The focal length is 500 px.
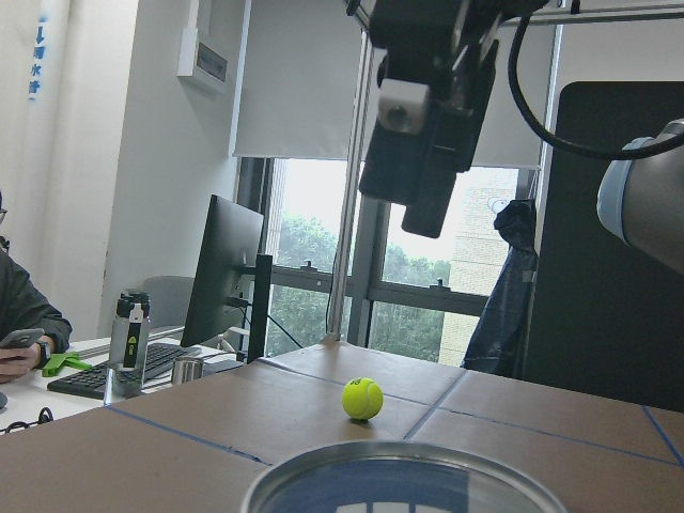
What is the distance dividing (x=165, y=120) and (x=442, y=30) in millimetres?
2483

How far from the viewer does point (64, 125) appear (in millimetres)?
2294

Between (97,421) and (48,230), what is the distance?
78.89 inches

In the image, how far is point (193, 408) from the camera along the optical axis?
75.3 centimetres

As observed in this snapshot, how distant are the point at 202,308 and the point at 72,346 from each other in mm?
585

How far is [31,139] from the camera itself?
7.313 feet

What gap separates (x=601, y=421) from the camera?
968mm

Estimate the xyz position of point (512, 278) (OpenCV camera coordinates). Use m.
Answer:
(0.800, 0.090, 2.344)

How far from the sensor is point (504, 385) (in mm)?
1176

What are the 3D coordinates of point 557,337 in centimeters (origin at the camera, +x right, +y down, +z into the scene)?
(90.0, 32.7, 208.3)

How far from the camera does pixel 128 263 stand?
234.3 centimetres

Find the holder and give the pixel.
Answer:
(401, 479)

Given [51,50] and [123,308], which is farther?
[51,50]

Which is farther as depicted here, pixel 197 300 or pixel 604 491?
pixel 197 300

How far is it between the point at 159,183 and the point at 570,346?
2029 mm

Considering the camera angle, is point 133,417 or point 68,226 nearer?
point 133,417

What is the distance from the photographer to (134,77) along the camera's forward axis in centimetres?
222.2

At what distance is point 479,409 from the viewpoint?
0.94 metres
